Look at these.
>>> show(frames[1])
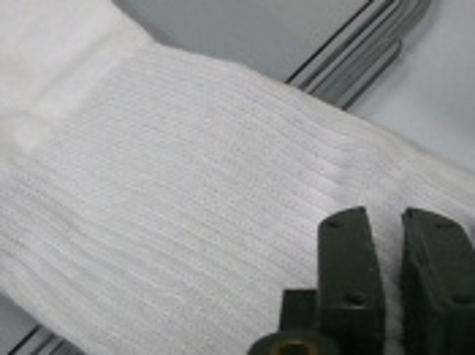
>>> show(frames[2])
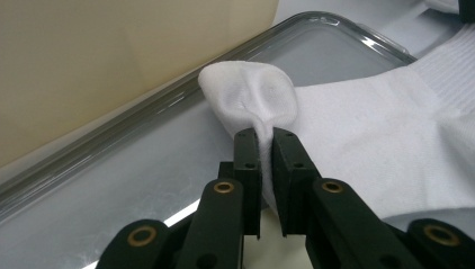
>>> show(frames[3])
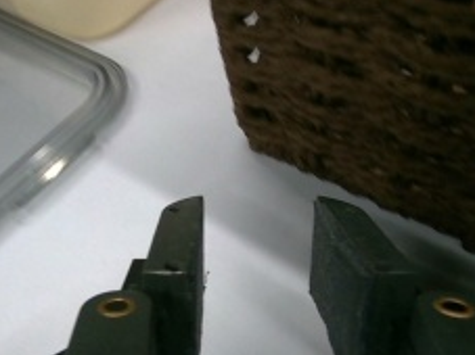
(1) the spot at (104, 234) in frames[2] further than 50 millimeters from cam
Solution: Yes
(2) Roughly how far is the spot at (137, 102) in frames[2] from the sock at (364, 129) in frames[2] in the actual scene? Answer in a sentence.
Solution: The direct distance between the spot at (137, 102) in frames[2] and the sock at (364, 129) in frames[2] works out to 126 millimeters.
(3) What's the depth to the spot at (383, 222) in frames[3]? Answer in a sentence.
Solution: In camera coordinates, the spot at (383, 222) in frames[3] has a depth of 143 millimeters.
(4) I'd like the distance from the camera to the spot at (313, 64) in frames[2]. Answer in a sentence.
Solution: The camera sees the spot at (313, 64) in frames[2] at a depth of 163 millimeters.
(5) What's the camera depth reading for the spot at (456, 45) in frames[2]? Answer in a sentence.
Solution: The distance from the camera to the spot at (456, 45) in frames[2] is 162 millimeters.
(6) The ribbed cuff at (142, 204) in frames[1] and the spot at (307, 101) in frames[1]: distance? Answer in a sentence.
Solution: distance from the ribbed cuff at (142, 204) in frames[1] to the spot at (307, 101) in frames[1] is roughly 39 millimeters
